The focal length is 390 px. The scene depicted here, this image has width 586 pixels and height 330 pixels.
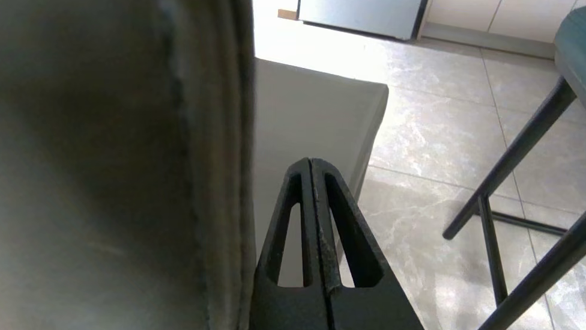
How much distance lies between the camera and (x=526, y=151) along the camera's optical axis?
830mm

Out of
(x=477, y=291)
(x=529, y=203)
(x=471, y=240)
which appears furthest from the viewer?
(x=529, y=203)

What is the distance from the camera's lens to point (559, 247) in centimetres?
59.6

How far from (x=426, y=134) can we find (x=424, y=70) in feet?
1.84

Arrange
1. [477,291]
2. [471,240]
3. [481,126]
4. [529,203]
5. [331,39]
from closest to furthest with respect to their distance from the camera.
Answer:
1. [477,291]
2. [471,240]
3. [529,203]
4. [481,126]
5. [331,39]

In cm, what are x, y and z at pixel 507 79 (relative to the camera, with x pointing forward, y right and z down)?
(192.1, 103.1, -41.3)

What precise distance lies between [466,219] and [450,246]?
101 mm

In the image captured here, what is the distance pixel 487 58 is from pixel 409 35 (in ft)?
1.39

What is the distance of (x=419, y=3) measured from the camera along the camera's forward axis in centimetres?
204.8

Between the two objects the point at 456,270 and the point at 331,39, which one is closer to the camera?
the point at 456,270

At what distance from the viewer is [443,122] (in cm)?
156.5

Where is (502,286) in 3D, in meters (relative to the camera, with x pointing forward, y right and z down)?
(0.734, 0.398, 0.231)

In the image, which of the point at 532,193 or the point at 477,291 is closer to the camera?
the point at 477,291

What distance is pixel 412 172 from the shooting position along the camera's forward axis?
1.30m

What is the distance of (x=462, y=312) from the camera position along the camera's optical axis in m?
0.90

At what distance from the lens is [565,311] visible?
0.94 metres

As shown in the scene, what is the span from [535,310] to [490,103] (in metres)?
1.04

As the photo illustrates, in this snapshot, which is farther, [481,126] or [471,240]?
[481,126]

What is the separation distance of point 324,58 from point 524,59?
109.2 cm

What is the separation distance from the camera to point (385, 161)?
52.41 inches

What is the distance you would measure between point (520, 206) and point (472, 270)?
354 millimetres

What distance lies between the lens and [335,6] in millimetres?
2156

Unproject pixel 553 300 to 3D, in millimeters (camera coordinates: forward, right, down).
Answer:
(957, 643, 335)
